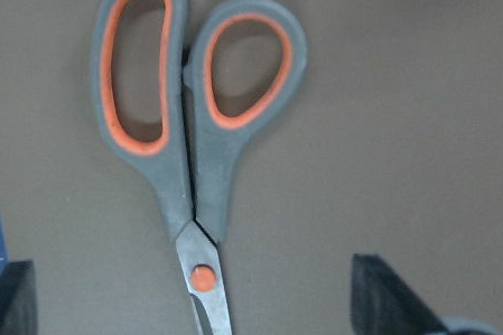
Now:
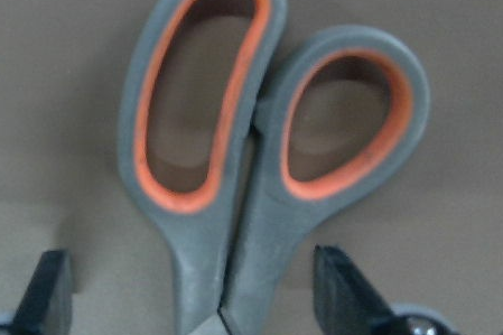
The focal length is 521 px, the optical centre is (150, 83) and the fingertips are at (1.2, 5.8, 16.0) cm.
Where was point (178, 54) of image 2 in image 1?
[126, 45]
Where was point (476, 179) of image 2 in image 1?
[357, 88]
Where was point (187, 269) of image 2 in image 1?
[162, 193]
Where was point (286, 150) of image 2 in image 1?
[210, 97]
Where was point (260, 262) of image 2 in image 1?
[210, 179]
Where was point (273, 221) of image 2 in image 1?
[213, 148]
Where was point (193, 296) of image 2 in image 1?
[171, 212]
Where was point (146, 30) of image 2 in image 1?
[94, 36]
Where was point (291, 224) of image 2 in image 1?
[226, 148]
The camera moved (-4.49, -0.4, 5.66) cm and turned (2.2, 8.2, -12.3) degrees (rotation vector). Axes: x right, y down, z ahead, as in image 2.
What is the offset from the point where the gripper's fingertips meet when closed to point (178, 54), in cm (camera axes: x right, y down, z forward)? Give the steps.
Match in image 1: (126, 45)
Lens distortion: small
Corrected for the turn = (126, 45) rotated by (-2.2, -8.2, 12.3) degrees = (58, 52)
Parallax in x = 58 − 178 = -120 px
Pixels from centre = 58 − 150 = -92 px
Depth = (focal length × move right − pixels from centre × move ahead) / parallax = (521 × (-4.49) − (-92) × 5.66) / (-120) = (-2339.29 − (-520.72)) / (-120) = -1818.57 / (-120) = 15.2 cm
Right of the camera = (x − centre x) × depth / focal length = (178 − 150) × 15.2 / 521 = 0.8 cm
Down from the camera = (y − centre y) × depth / focal length = (54 − 83) × 15.2 / 521 = -0.8 cm
From the fingertips = (right, down, depth) − fingertips = (0.8, -0.8, 15.2) − (1.2, 5.8, 16.0) = (-0.4, -6.6, -0.8) cm
Would closing now pinch that exact spot? no
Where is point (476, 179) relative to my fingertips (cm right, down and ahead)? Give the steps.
Match in image 1: (357, 88)
Lens distortion: small
Corrected for the turn = (357, 88) rotated by (-2.2, -8.2, 12.3) degrees = (268, 142)
Parallax in x = 268 − 476 = -208 px
Pixels from centre = 268 − 150 = 118 px
Depth = (focal length × move right − pixels from centre × move ahead) / parallax = (521 × (-4.49) − 118 × 5.66) / (-208) = (-2339.29 − 667.88) / (-208) = -3007.17 / (-208) = 14.5 cm
Right of the camera = (x − centre x) × depth / focal length = (476 − 150) × 14.5 / 521 = 9.1 cm
Down from the camera = (y − centre y) × depth / focal length = (179 − 83) × 14.5 / 521 = 2.7 cm
From the fingertips = (right, down, depth) − fingertips = (9.1, 2.7, 14.5) − (1.2, 5.8, 16.0) = (7.9, -3.1, -1.5) cm
Would closing now pinch that exact spot? no
